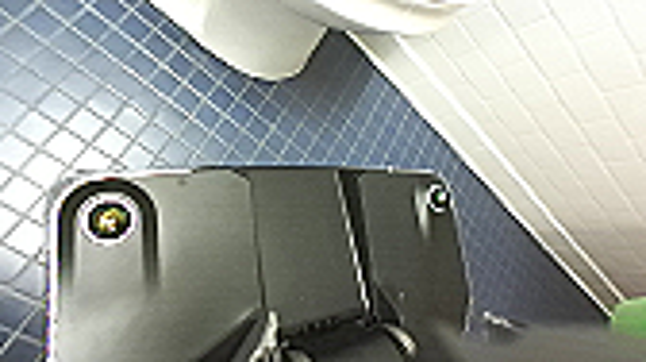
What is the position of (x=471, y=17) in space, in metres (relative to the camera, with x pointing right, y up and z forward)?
(0.354, 0.398, 0.791)

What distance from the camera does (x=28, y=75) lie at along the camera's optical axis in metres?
0.614

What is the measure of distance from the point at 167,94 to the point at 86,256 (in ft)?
1.434

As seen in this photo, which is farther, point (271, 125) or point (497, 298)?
point (497, 298)

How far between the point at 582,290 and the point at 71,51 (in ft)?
6.637

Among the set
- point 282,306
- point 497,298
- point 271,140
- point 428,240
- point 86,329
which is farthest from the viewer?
point 497,298

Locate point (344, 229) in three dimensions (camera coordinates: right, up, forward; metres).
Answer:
(0.047, -0.069, 0.605)

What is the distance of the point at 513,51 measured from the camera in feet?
2.661

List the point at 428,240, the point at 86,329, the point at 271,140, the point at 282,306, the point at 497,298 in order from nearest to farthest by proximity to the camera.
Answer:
the point at 86,329 < the point at 282,306 < the point at 428,240 < the point at 271,140 < the point at 497,298

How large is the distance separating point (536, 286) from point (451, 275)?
0.961 meters

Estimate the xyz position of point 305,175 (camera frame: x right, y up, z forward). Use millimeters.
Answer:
(-21, 25, 605)

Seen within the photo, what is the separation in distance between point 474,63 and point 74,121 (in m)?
0.914

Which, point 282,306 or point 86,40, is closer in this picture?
point 282,306

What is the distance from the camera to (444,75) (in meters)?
0.958

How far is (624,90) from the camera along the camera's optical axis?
762 millimetres

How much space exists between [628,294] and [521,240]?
559mm

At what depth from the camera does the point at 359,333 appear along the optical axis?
1.660 feet

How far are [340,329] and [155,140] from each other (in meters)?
0.511

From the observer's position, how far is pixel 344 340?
0.486 m

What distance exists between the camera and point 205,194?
0.471 meters

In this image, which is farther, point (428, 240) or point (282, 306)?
point (428, 240)

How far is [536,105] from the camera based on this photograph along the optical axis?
908 mm

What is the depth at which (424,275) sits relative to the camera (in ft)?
2.068
